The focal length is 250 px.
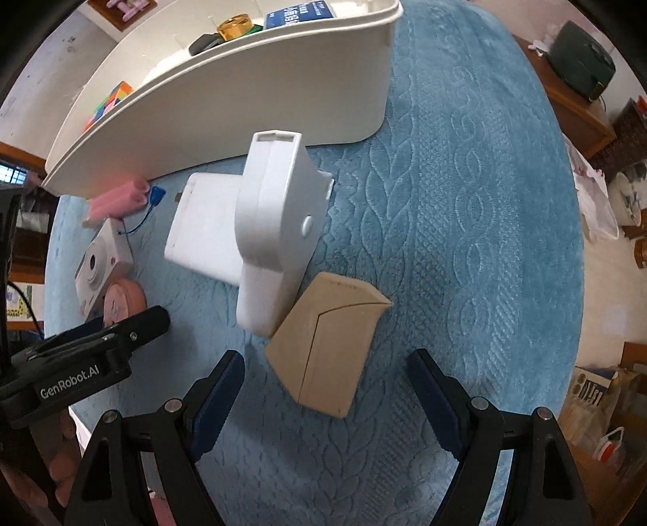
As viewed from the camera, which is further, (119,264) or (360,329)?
(119,264)

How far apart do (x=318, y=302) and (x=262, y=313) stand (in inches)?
0.91

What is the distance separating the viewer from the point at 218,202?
0.105 m

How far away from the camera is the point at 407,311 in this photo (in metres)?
0.117

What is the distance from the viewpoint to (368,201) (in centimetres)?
12.4

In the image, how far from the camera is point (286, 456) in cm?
12.2

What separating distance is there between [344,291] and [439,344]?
0.057 meters

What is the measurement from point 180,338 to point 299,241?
10.5 centimetres

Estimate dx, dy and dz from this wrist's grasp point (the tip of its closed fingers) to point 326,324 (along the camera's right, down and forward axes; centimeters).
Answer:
(-0.1, -2.2, -3.3)

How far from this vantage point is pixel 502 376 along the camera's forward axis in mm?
104

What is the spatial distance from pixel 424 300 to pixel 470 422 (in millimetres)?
64

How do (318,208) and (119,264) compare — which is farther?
(119,264)

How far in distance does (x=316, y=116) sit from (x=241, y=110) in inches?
1.37

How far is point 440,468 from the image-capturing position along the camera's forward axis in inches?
4.15

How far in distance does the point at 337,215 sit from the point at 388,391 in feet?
0.306

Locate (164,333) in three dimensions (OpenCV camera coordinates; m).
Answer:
(-0.106, 0.031, 0.136)

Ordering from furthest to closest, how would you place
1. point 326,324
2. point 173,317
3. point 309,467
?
point 173,317 > point 309,467 > point 326,324

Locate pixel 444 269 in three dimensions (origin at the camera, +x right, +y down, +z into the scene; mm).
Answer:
(58, -8, 115)

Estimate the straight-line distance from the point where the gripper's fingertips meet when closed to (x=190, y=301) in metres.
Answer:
0.090

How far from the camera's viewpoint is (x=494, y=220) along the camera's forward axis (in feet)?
0.363

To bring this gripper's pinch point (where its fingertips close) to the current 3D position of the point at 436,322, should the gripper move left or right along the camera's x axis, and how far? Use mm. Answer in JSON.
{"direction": "right", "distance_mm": 52}

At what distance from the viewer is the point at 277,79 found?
6.8 centimetres

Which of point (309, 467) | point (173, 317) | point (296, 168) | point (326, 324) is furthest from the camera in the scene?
point (173, 317)

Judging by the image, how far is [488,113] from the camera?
0.366 ft

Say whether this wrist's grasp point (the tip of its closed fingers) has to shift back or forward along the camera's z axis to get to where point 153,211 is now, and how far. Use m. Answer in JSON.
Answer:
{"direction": "forward", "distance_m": 0.022}

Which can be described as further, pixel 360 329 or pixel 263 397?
pixel 263 397

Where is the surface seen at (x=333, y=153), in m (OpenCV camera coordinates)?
(0.003, -0.075, 0.128)
